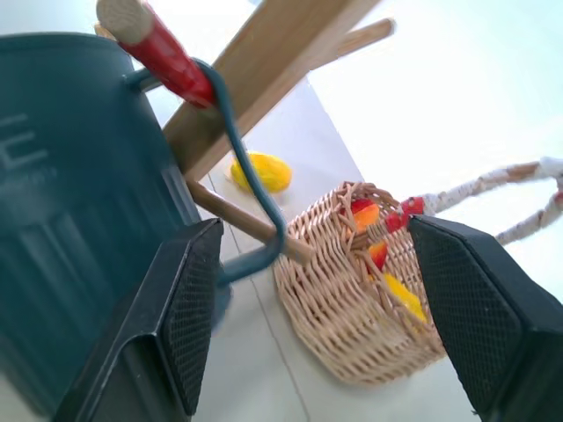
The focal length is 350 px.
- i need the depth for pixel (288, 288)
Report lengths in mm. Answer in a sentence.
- Its depth is about 287 mm.
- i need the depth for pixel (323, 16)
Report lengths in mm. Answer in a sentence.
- Its depth is about 100 mm.
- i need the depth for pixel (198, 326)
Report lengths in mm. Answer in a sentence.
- Its depth is about 76 mm.
